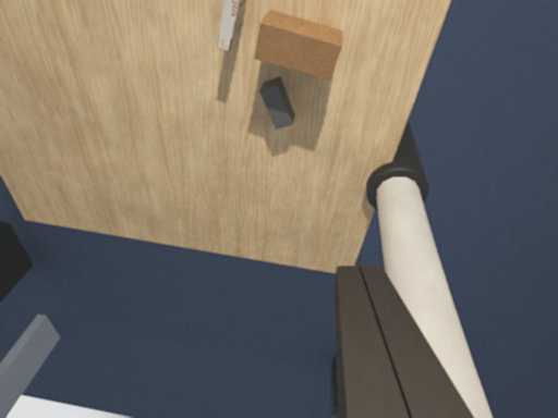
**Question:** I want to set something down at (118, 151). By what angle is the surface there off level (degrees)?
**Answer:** 0

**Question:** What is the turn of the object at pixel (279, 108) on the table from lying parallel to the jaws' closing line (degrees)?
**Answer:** 69

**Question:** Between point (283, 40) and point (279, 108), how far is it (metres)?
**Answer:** 0.10

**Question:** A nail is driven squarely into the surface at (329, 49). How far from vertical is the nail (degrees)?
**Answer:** 1

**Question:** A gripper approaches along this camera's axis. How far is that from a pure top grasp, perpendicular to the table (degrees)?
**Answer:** 41

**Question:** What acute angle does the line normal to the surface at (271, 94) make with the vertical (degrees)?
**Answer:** 1

